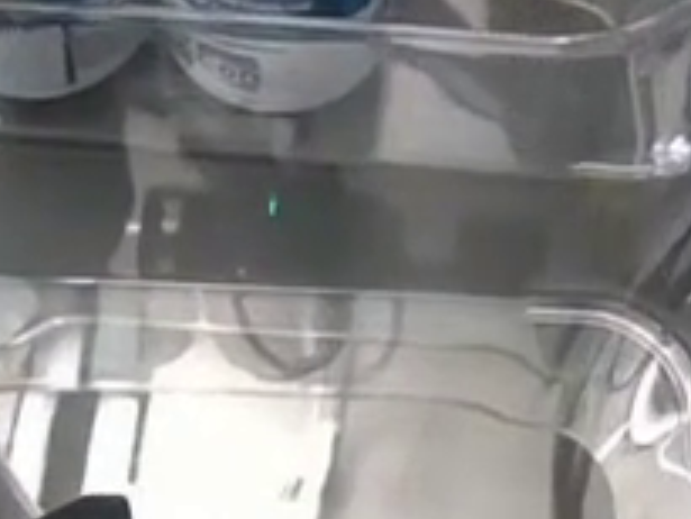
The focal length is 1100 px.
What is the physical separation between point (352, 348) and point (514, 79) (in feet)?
0.30

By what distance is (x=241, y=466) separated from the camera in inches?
9.56

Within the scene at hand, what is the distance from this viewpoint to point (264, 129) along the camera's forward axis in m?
0.29

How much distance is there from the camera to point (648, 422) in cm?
25.3

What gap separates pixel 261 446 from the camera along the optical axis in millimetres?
245

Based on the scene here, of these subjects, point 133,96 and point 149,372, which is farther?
point 133,96

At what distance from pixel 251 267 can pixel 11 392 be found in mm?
62

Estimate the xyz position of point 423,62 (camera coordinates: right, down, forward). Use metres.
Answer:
(0.021, -0.052, 0.296)

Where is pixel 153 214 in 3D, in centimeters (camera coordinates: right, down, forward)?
(-4.6, -1.1, 27.3)

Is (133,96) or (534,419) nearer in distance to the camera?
(534,419)

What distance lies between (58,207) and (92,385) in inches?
1.90

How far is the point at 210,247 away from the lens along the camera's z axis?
0.885 feet

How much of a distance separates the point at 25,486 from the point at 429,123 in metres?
0.14

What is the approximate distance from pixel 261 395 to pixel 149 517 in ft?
0.12

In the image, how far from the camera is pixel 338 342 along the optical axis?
0.851ft

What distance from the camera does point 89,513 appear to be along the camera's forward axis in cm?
10.2

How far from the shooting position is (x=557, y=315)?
0.27 m

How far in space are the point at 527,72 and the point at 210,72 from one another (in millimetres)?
86

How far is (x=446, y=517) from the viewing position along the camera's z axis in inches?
9.41

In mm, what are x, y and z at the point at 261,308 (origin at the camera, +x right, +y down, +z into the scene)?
(-20, 12, 262)
